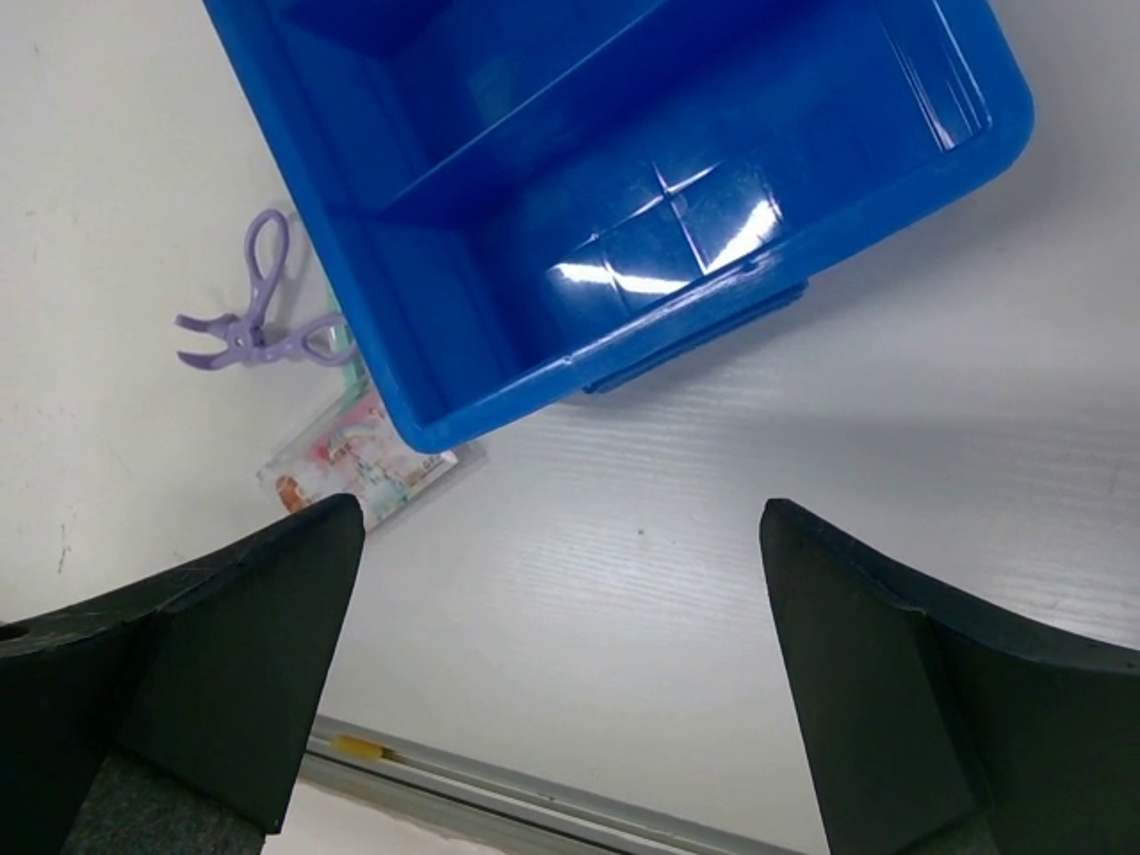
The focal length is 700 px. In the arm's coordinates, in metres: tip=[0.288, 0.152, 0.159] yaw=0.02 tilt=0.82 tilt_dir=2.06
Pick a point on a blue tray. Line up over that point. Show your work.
Blue tray: pixel (553, 195)
Spot straight below the gripper: (730, 418)
Gap right in the image ≈ -0.074 m
Gap up in the image ≈ 0.090 m
Image right, in the arm's axes = (cos(yaw), sin(yaw)) = (cos(0.02), sin(0.02)) = (1.000, 0.020)
Image up, in the arm's axes = (-sin(yaw), cos(yaw)) = (-0.020, 1.000)
Move = gap right × image right + gap up × image up = -0.074 × (1.000, 0.020) + 0.090 × (-0.020, 1.000) = (-0.076, 0.089) m
New position = tip + move = (0.288, 0.152) + (-0.076, 0.089) = (0.212, 0.241) m
Distance to move = √((-0.076)² + 0.089²) = 0.117 m
Lined up before moving (within 0.02 m)? 0.117 ≥ 0.02, so no
